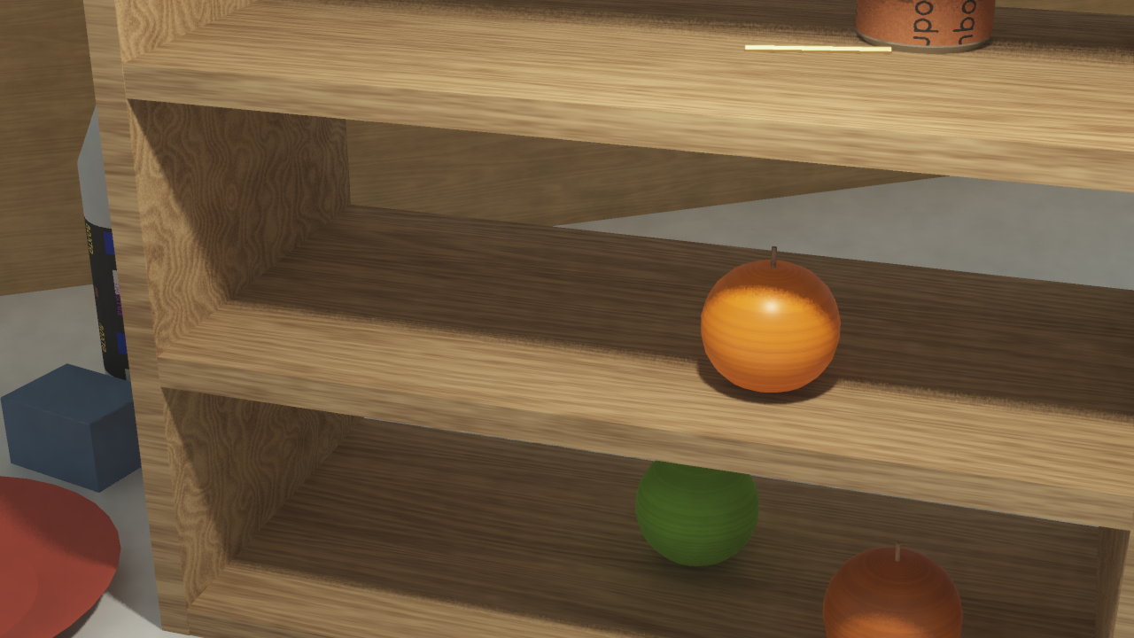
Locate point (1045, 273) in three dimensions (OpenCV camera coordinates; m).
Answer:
(0.403, -0.038, 1.368)

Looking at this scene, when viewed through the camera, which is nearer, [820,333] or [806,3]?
[820,333]

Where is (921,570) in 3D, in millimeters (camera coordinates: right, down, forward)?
(177, 125, 809)

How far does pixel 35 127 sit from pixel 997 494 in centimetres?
86.7

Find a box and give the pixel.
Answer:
(73, 427)

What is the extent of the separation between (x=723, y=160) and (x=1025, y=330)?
2.221 feet

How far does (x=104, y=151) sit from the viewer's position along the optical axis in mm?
787

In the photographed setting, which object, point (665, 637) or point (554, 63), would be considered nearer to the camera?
point (554, 63)

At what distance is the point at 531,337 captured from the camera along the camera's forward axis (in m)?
0.848

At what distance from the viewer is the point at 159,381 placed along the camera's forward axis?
0.833 metres

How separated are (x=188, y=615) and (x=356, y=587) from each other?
0.304 ft

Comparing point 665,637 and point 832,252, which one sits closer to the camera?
point 665,637

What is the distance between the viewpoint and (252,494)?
94.9cm

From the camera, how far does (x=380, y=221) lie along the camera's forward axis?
100.5 centimetres

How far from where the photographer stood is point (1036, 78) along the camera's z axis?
73.7cm

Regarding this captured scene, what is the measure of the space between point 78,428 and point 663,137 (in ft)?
1.642

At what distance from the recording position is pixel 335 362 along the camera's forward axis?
82.1cm

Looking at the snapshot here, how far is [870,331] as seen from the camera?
853 mm
